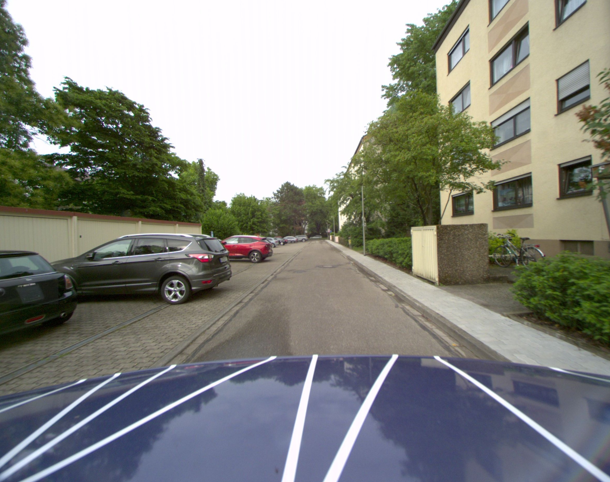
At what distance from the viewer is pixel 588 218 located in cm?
645

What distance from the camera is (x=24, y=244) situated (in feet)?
22.7

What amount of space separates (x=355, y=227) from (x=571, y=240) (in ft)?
51.7

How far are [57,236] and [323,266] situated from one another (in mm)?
9642

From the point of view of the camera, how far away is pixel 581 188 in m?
9.67

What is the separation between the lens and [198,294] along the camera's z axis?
5725 millimetres

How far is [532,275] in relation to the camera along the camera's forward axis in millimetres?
3431

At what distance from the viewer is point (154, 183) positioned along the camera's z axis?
56.0ft

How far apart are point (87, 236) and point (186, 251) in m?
5.72

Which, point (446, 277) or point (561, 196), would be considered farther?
point (561, 196)

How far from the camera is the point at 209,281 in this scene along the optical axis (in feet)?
19.3

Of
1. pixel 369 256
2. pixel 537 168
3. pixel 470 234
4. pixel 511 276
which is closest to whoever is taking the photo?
pixel 470 234

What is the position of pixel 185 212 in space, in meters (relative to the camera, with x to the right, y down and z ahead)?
(-9.97, -2.40, 20.26)

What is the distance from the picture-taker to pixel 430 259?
6.23m

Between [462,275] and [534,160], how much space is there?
6079 mm

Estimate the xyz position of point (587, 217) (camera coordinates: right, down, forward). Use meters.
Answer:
(8.19, -0.69, 6.46)

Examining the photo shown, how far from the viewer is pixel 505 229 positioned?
9483 mm

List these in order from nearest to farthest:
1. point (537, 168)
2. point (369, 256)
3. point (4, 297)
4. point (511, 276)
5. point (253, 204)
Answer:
point (4, 297) → point (511, 276) → point (537, 168) → point (369, 256) → point (253, 204)

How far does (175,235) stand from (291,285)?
929 cm

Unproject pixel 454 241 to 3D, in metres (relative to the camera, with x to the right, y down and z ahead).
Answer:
(3.72, 0.02, 5.70)

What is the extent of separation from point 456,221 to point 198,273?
13387 millimetres

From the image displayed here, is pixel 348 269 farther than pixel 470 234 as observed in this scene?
Yes

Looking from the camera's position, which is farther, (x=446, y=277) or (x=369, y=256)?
(x=369, y=256)
